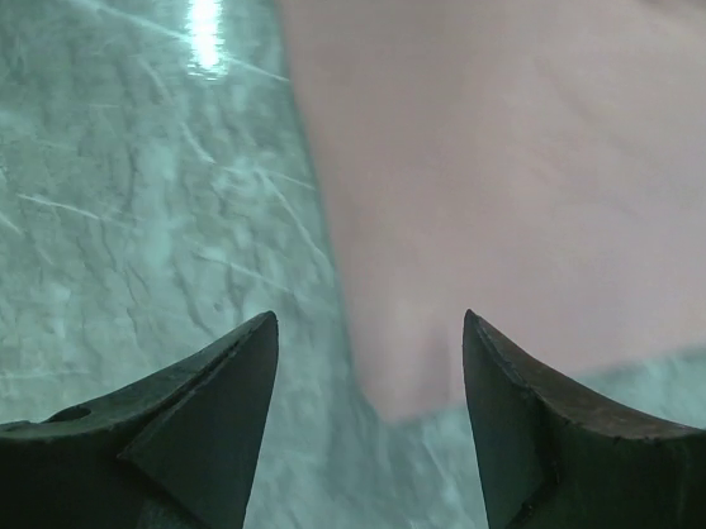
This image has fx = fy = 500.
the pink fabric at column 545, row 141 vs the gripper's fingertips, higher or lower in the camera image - higher
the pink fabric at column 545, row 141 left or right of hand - right
